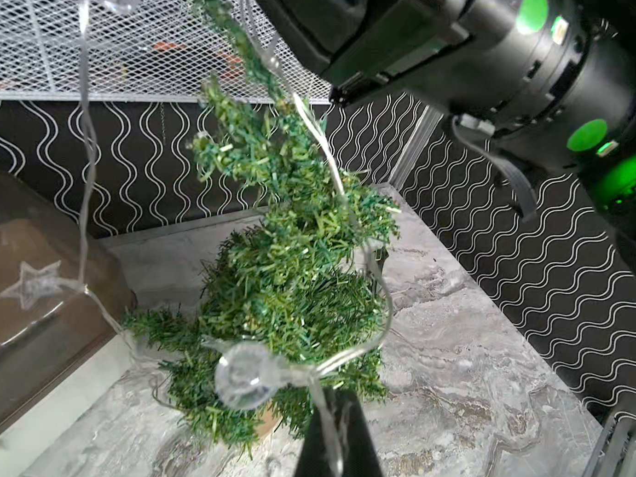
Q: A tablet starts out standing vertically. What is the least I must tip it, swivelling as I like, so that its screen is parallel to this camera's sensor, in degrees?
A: 45°.
